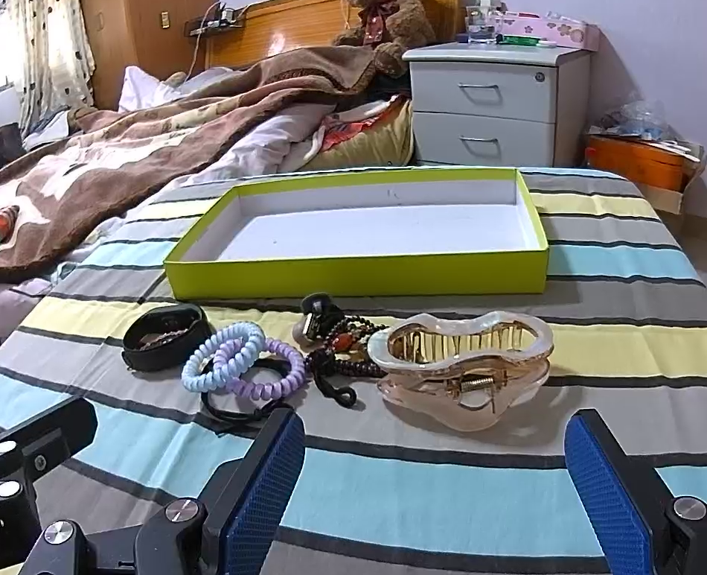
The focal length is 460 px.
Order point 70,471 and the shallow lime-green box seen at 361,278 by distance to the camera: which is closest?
Point 70,471
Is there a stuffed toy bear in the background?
Yes, a brown stuffed bear is sitting at the head of the bed.
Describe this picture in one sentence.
A gripper's two blue-padded fingers reach over a striped cloth holding hair accessories and a shallow open tray, with a bed and a drawer cabinet in the background.
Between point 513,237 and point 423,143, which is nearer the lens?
Point 513,237
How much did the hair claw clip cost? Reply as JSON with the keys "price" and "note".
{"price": null, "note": "The photo doesn't show what the clip cost, so I can't tell."}
